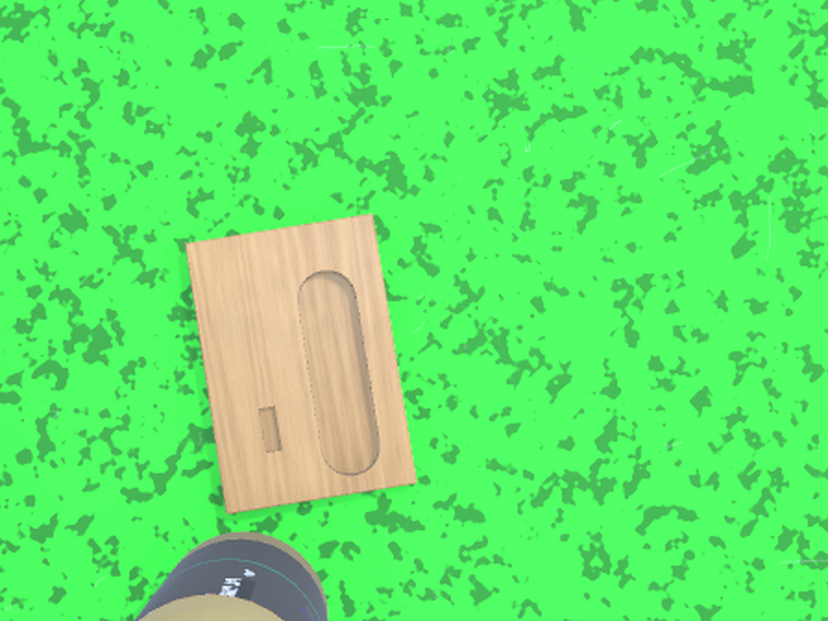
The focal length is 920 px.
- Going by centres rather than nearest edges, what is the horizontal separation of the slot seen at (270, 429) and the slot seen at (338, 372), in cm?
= 3.2
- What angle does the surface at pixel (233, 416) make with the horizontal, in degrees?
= 0
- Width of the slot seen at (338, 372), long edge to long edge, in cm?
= 2.2
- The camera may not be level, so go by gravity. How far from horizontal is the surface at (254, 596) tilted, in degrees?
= 90
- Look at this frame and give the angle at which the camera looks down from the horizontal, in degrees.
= 84
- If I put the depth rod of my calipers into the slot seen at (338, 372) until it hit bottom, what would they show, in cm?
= 0.6
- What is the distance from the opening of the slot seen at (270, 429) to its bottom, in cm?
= 0.3
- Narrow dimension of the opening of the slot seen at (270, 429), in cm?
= 0.6
